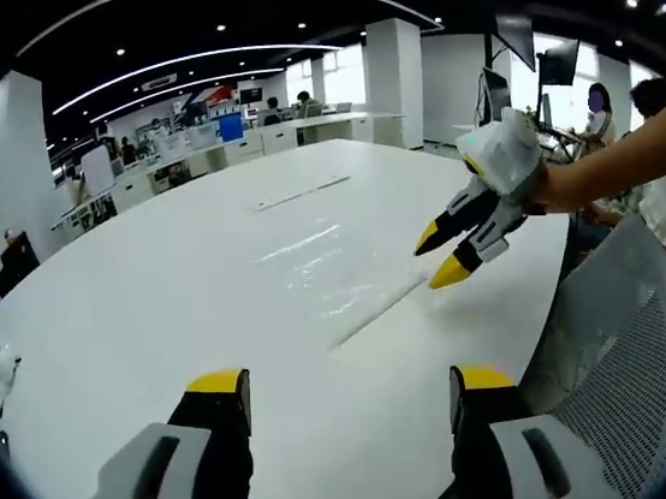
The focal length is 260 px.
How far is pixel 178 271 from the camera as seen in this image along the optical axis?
39.4 centimetres

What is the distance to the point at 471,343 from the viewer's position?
22.9 centimetres

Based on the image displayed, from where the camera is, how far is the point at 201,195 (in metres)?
0.75

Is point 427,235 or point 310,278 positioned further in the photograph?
point 310,278

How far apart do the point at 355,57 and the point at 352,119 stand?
10.616 feet

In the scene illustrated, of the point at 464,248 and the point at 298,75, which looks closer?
the point at 464,248

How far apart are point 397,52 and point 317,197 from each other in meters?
4.29

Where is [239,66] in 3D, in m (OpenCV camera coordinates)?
(-2.687, -5.112, 5.433)

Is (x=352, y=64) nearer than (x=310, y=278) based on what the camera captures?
No

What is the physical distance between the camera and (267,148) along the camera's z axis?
8.035 feet

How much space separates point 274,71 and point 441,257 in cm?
804.9

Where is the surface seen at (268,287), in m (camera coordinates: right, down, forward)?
(-0.089, 0.053, 0.341)

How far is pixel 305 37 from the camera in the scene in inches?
173.98

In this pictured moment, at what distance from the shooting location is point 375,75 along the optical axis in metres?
3.80

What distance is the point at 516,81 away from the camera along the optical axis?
2.77 m

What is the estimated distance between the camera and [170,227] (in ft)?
1.84

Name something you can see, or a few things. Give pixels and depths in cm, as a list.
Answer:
- white desk (135, 312): 30.9 cm

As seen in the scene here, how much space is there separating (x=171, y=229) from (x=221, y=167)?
7.234ft
